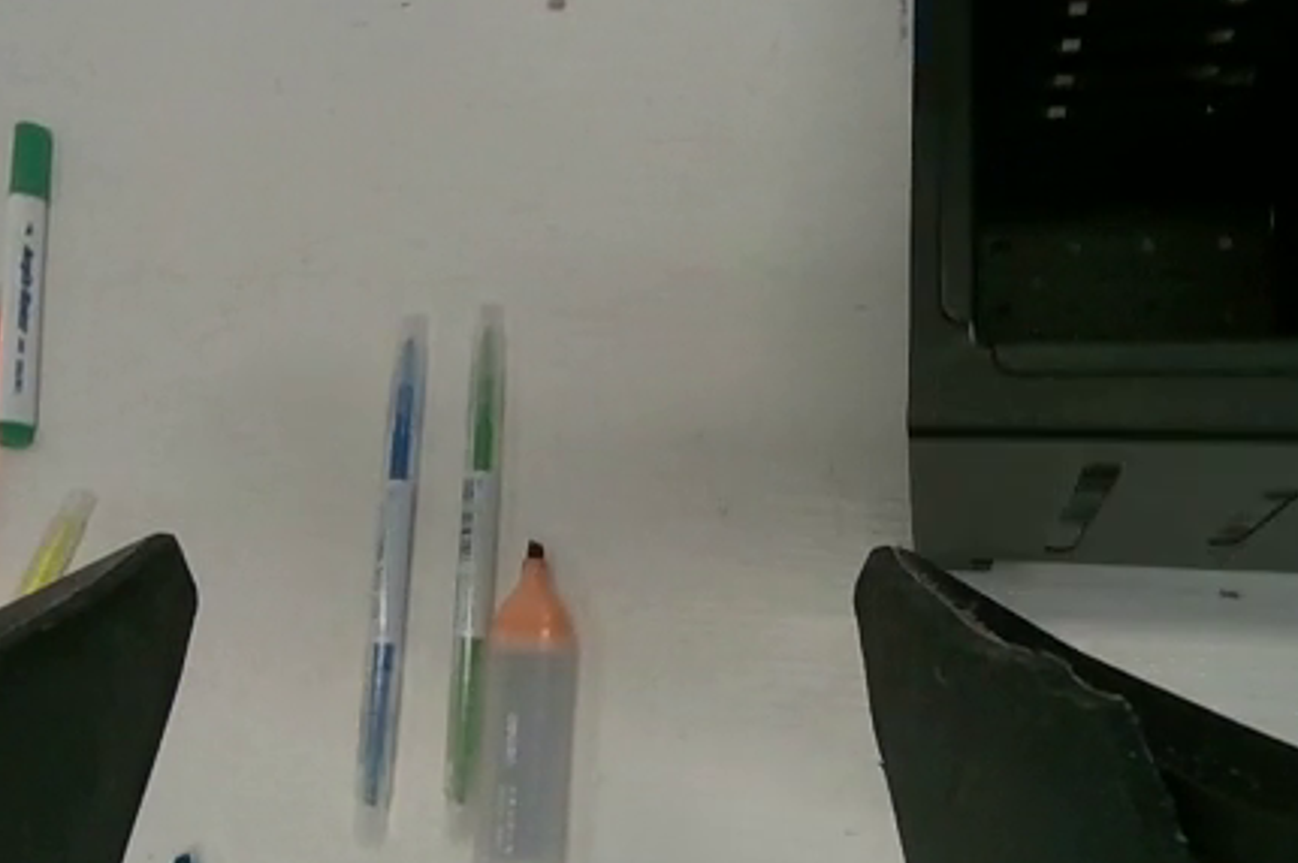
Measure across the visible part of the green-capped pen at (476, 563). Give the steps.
Physical size ≈ 14.6 cm
Edges: (462, 804), (492, 310)
Size in pixels = sqrt((492 - 462)^2 + (804 - 310)^2) = 495 px
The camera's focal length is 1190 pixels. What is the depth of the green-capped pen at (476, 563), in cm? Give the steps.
Depth = focal length * physical size / size in pixels = 1190 * 14.6 / 495 = 35.1 cm
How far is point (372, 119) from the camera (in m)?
0.399
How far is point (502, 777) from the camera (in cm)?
31.7
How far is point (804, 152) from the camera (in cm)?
35.2
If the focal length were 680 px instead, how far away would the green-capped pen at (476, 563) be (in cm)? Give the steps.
Depth = focal length * physical size / size in pixels = 680 * 14.6 / 495 = 20.1 cm
